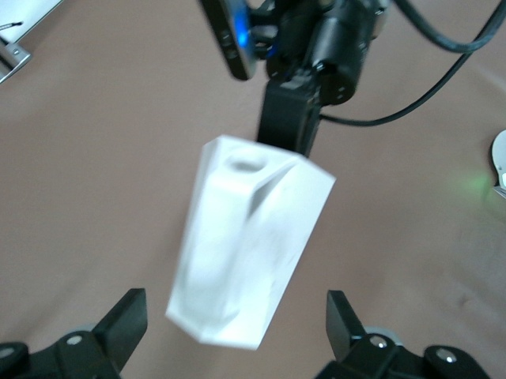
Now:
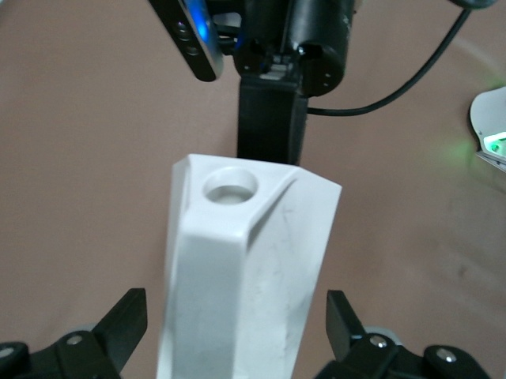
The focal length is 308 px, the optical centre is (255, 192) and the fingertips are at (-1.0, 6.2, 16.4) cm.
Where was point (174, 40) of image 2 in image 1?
[216, 44]
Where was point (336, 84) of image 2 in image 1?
[348, 98]
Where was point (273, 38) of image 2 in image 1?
[298, 53]
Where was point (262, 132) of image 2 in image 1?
[277, 129]
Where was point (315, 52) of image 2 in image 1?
[331, 69]
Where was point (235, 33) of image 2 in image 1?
[270, 42]
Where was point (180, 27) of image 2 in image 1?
[223, 34]
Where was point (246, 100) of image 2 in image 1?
[269, 101]
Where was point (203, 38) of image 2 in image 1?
[242, 45]
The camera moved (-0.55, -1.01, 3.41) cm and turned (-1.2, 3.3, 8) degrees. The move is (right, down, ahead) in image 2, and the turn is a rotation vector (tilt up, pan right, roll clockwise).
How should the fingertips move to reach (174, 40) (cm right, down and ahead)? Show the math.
Match in image 1: (216, 44)
Lens distortion: small, but the point shifts too little to triangulate reliably
Estimated depth ≈ 19.1 cm
Right of the camera ≈ -5.1 cm
Down from the camera ≈ -9.6 cm
Offset = (right, down, depth) − fingertips = (-5.1, -9.6, 19.1) − (-1.0, 6.2, 16.4) = (-4.1, -15.8, 2.7) cm
Would closing now pinch that exact spot? no
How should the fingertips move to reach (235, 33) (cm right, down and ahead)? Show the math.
Match in image 1: (270, 42)
Lens distortion: small
With the camera's turn undone = (270, 42) rotated by (1.2, -3.3, -8) degrees = (231, 34)
Parallax in x = 231 − 235 = -4 px, too small to triangulate
Estimated depth ≈ 20.8 cm
Right of the camera ≈ -1.4 cm
Down from the camera ≈ -10.9 cm
Offset = (right, down, depth) − fingertips = (-1.4, -10.9, 20.8) − (-1.0, 6.2, 16.4) = (-0.4, -17.1, 4.4) cm
Would closing now pinch that exact spot? no
